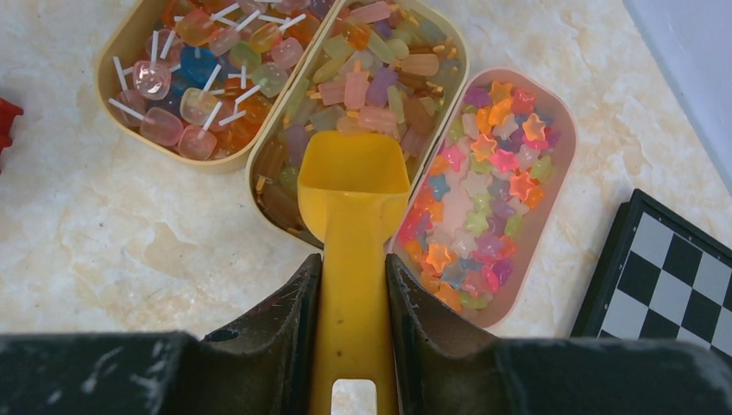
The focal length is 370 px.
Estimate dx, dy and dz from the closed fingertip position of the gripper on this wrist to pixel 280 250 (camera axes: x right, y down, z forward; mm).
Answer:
(-57, 8, 120)

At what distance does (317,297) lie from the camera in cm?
11.0

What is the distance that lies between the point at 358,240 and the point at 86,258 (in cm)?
20.7

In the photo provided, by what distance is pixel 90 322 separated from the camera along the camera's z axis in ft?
0.78

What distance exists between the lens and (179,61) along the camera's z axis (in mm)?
237

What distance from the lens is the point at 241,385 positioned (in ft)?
0.16

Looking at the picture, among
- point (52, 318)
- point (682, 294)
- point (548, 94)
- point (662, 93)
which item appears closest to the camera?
point (52, 318)

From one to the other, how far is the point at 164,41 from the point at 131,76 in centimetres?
3.0

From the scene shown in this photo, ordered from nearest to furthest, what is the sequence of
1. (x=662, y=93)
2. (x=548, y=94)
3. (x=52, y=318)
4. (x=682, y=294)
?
(x=52, y=318) → (x=548, y=94) → (x=682, y=294) → (x=662, y=93)

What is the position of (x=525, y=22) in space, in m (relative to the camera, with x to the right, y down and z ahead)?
(0.142, -0.167, 0.331)

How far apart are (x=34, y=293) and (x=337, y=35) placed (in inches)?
10.20

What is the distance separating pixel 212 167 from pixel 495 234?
21.0 cm

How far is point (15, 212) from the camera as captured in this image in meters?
0.23

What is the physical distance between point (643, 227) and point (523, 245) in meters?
0.12

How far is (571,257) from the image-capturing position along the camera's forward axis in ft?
1.05

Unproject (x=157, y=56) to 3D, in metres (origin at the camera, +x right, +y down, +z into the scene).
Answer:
(-0.131, -0.096, 0.231)

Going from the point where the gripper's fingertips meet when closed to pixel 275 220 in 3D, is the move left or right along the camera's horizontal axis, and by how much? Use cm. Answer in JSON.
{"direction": "left", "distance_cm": 5.3}

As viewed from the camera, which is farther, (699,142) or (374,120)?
(699,142)

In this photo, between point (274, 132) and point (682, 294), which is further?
point (682, 294)

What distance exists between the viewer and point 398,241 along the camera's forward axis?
10.17 inches

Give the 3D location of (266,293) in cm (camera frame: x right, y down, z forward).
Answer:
(-7.1, 5.9, 26.4)

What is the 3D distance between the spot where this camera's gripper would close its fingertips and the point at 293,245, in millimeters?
131

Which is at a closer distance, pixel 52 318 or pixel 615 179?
pixel 52 318

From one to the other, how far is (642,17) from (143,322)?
20.05 inches

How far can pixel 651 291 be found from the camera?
310 mm

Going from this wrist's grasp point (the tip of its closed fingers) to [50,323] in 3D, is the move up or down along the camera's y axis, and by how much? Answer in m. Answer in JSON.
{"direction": "down", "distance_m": 0.052}

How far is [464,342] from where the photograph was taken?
0.229ft
